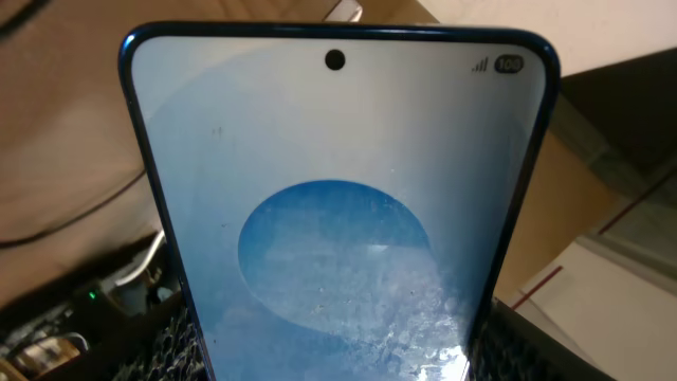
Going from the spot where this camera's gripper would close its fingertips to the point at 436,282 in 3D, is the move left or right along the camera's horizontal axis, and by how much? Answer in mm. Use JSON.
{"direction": "right", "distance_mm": 22}

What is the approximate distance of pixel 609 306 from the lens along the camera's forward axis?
209.6cm

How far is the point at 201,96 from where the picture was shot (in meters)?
0.061

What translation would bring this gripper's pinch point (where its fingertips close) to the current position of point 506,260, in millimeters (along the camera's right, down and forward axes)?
(455, 158, 846)

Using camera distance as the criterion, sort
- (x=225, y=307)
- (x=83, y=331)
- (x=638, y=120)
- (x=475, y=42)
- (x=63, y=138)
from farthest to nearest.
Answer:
(x=638, y=120) > (x=83, y=331) > (x=63, y=138) > (x=225, y=307) > (x=475, y=42)

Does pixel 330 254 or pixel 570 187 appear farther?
pixel 570 187

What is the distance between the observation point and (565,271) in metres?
2.764

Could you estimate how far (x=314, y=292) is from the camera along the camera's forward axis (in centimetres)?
7.9

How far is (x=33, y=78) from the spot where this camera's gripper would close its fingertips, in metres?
0.207

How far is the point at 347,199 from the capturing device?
0.069 meters

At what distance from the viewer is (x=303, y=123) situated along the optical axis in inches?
2.46

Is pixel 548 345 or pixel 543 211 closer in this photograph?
pixel 548 345

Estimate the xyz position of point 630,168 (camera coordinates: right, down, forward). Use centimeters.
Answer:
(78.9, -6.1, 92.6)

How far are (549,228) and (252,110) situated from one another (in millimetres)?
1028

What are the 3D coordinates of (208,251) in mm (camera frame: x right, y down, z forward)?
(-29, 13, 75)

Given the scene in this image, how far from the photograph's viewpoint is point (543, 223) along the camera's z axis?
2.985 feet

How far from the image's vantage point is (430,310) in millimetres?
80

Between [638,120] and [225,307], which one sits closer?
[225,307]

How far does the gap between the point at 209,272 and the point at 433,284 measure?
5.0cm

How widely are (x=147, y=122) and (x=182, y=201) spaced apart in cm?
1.7

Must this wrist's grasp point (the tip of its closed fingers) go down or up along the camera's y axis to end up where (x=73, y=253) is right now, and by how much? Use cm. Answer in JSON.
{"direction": "down", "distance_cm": 4.0}

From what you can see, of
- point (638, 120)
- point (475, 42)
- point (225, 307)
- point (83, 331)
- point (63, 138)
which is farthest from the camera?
point (638, 120)

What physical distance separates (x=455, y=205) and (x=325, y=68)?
36mm

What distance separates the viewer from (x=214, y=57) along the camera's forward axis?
0.058 metres

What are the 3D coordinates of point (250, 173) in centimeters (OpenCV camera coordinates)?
(-1.8, -0.4, 6.7)

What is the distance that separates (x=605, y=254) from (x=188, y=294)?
99.89 inches

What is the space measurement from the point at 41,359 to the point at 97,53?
41.5 cm
